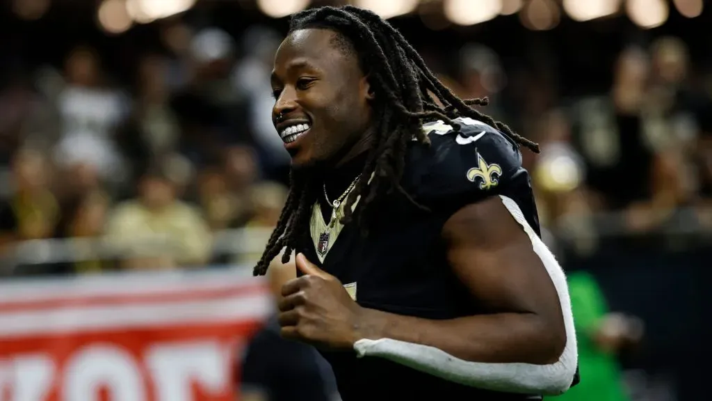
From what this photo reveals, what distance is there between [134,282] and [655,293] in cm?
379

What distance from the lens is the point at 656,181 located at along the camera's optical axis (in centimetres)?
1637

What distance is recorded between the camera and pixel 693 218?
618 inches

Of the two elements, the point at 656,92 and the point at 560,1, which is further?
the point at 560,1

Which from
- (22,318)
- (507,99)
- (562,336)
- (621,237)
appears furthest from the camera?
(507,99)

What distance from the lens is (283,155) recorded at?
59.8 feet

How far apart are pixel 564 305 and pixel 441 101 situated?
102cm

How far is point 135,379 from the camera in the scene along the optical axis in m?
13.3

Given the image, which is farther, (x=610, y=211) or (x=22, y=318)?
(x=610, y=211)

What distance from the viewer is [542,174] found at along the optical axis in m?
17.0

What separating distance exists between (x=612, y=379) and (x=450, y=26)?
45.6 feet

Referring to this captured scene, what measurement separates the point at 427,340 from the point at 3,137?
1384 centimetres

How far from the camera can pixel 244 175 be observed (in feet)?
55.2

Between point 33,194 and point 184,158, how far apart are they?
9.50ft

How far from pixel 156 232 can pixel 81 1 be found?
6.62 m

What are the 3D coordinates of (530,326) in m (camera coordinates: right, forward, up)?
(0.37, 4.68, -0.27)

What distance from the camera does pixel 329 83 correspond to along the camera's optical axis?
5215 millimetres

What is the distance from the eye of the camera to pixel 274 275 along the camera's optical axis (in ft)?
35.8

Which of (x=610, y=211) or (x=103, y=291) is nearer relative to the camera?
(x=103, y=291)

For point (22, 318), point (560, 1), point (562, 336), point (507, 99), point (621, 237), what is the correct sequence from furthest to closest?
1. point (560, 1)
2. point (507, 99)
3. point (621, 237)
4. point (22, 318)
5. point (562, 336)

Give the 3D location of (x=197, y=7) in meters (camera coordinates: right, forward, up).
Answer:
(-1.61, 22.62, 1.96)

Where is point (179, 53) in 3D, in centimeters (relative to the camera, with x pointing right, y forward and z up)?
(-161, 2017, 133)

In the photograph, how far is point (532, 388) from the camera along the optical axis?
483cm
